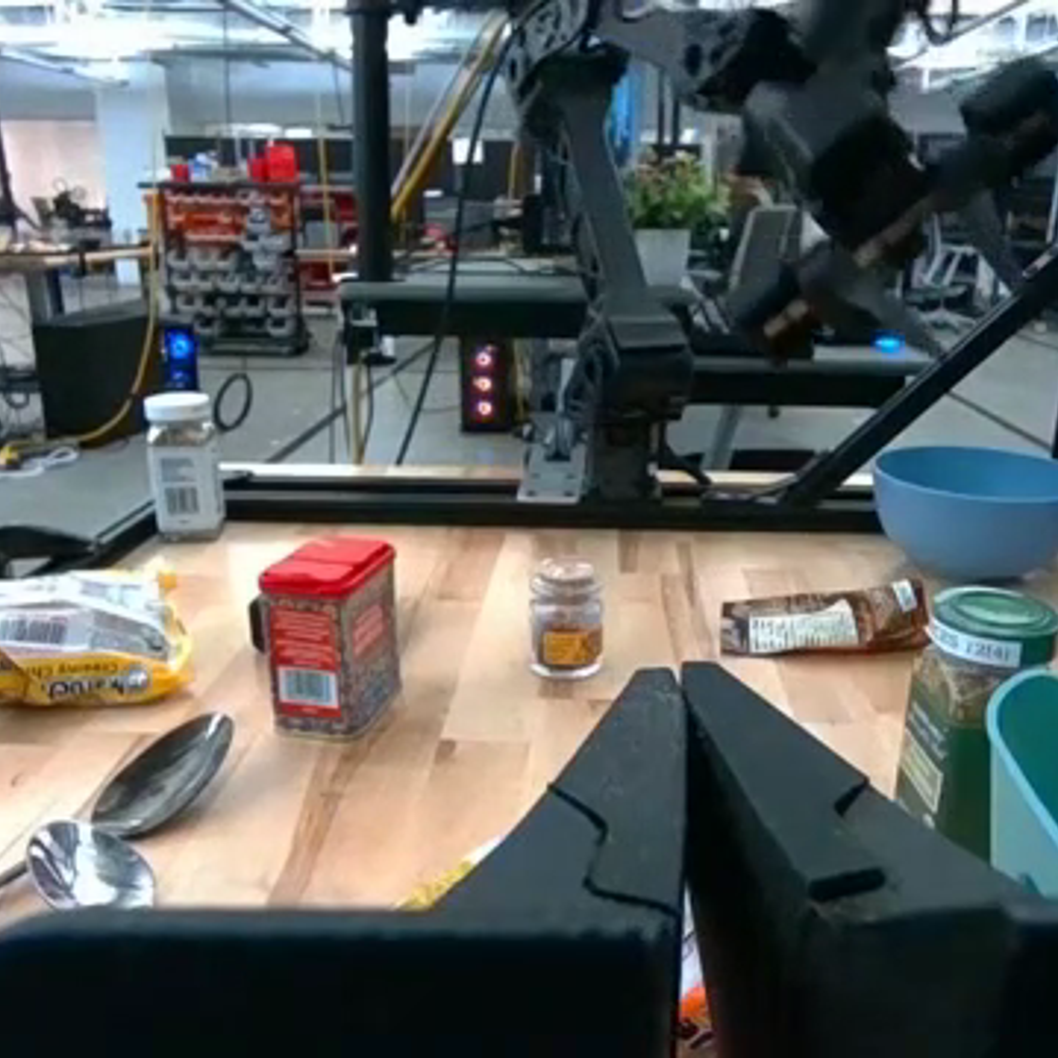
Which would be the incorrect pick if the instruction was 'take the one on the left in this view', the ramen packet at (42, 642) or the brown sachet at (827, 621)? the brown sachet
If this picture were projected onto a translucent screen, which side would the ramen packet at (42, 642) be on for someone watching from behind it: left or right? right
